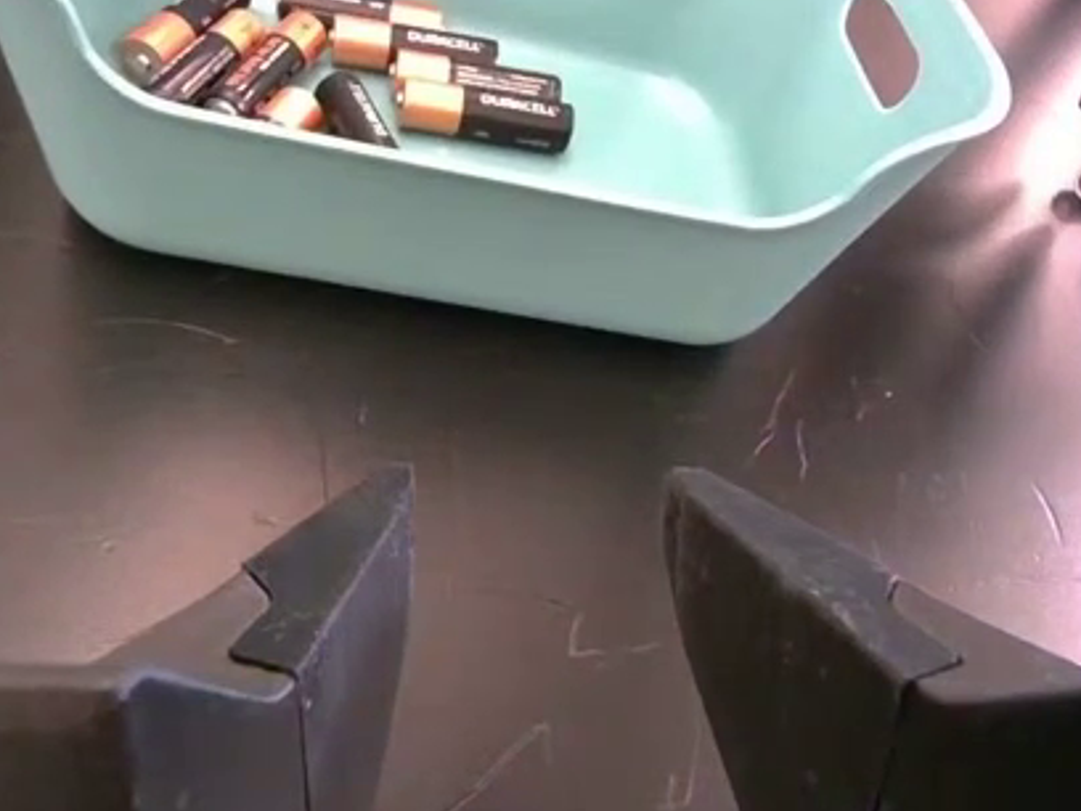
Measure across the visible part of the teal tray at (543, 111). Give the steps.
Physical size ≈ 21.0 cm
Edges: (30, 111), (1002, 111)
Size in the image = 1002 - 30 = 972 px
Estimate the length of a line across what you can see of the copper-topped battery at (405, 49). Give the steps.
Physical size ≈ 5.1 cm
Edges: (331, 39), (491, 61)
Size in the image = √((491 - 331)² + (61 - 39)²) = 162 px
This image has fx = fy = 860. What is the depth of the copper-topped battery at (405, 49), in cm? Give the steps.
Distance from the camera = focal length × physical size / size in the image = 860 × 5.1 / 162 = 27.1 cm
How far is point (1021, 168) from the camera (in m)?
0.318
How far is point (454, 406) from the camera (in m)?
0.214
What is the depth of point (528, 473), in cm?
20.5
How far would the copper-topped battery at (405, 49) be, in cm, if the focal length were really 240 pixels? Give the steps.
Distance from the camera = focal length × physical size / size in the image = 240 × 5.1 / 162 = 7.6 cm
